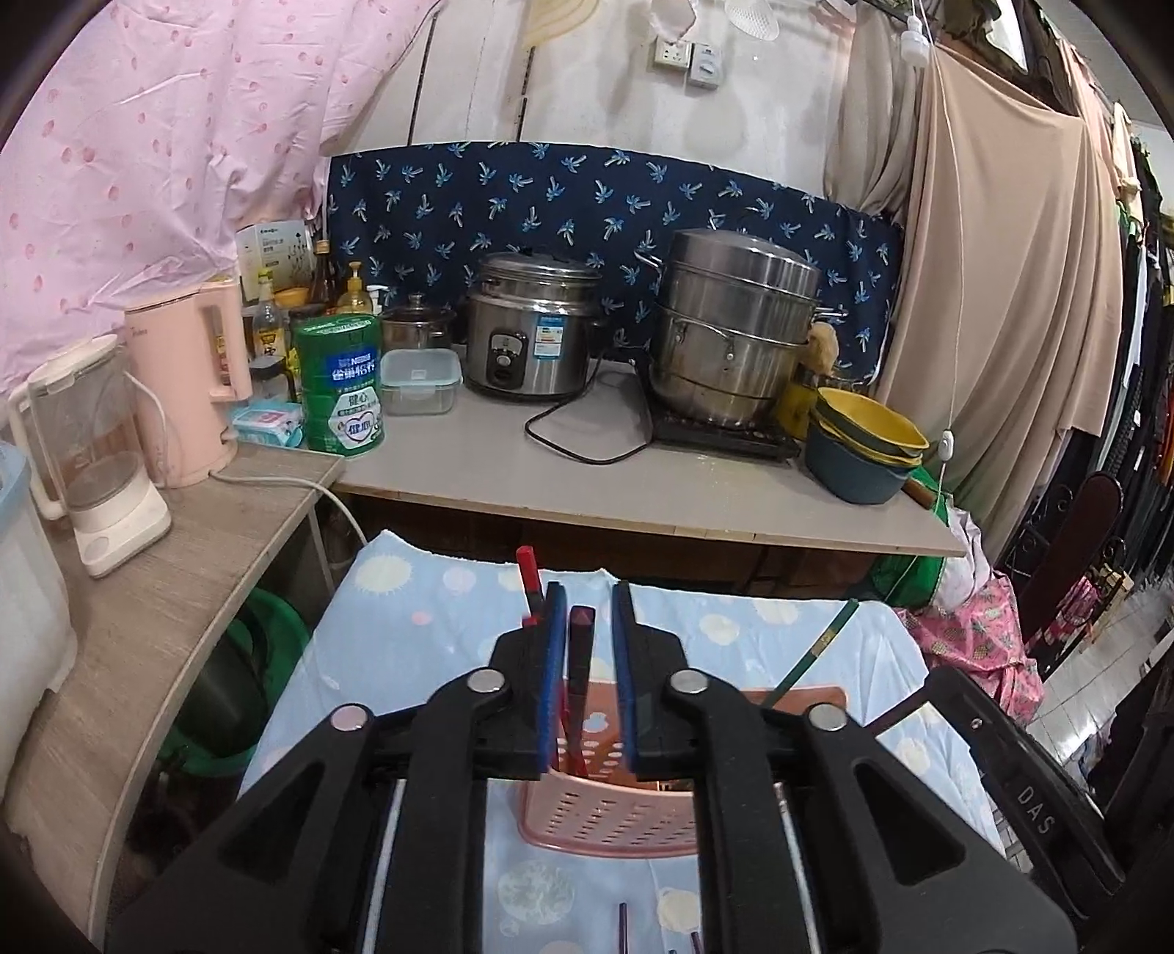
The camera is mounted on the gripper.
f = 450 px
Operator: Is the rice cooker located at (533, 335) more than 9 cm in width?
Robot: Yep.
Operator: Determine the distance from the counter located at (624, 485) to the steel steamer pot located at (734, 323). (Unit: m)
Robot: 0.309 m.
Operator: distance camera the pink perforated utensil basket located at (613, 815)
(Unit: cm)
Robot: 19.4 cm.
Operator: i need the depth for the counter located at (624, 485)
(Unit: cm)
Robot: 63.6 cm.
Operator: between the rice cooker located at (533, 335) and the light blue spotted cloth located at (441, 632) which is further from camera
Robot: The rice cooker.
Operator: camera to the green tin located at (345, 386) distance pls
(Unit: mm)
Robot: 530 mm.
